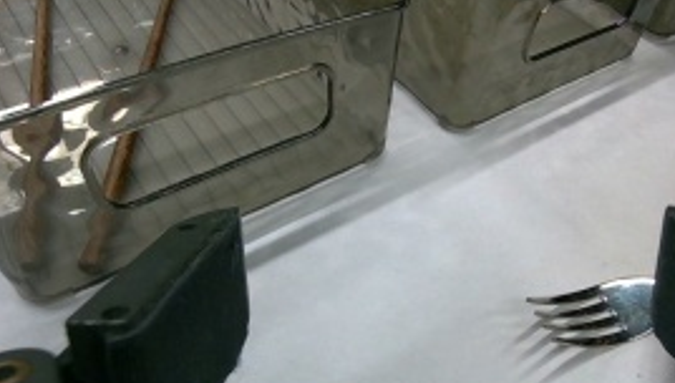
How far back from the lens is the fork seen at (x=593, y=313)?
7.6 inches
What's the camera depth reading for the surface at (x=343, y=51)?
7.6 inches
Tell me the distance between the surface at (x=162, y=333) and the surface at (x=220, y=323).
0.7 inches
Work out how far the surface at (x=23, y=182) is from the fork seen at (x=593, y=313).
7.4 inches
